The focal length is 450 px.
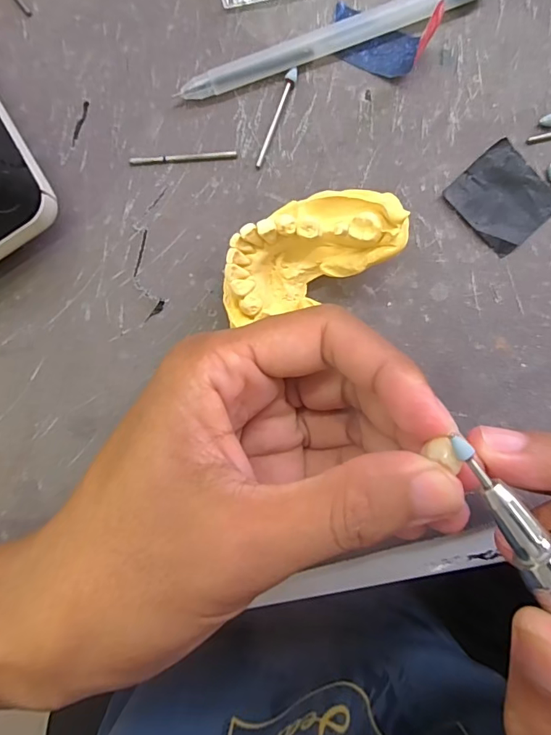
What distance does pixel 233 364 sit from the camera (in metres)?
0.13

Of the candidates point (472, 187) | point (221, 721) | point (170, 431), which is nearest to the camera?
point (170, 431)

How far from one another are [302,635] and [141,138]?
1.120 ft

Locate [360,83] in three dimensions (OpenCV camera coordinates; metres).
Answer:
(0.034, -0.114, 0.167)

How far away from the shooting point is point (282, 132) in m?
0.17

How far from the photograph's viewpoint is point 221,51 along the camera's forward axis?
0.17m

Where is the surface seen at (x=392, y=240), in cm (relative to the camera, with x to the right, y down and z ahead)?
(3.8, -4.2, 14.0)

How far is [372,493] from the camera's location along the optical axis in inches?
4.28

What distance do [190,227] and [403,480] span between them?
12.6 centimetres

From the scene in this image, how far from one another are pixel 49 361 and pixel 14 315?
0.078 feet

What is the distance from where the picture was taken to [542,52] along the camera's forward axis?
156 mm

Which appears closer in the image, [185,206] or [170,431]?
[170,431]

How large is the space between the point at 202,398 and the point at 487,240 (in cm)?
12.1

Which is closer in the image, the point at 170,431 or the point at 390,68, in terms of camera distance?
the point at 170,431

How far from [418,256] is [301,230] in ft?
0.17

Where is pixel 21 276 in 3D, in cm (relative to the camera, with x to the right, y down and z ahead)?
(-10.3, -3.8, 18.9)

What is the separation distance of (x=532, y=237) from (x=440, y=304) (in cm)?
4.4

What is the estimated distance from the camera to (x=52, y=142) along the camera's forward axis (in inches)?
7.30

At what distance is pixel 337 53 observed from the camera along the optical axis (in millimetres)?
166

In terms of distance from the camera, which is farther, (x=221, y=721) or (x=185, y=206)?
(x=221, y=721)

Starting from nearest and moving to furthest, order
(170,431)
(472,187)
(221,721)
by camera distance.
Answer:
1. (170,431)
2. (472,187)
3. (221,721)

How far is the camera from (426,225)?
6.55 inches

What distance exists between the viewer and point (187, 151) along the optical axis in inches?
6.97
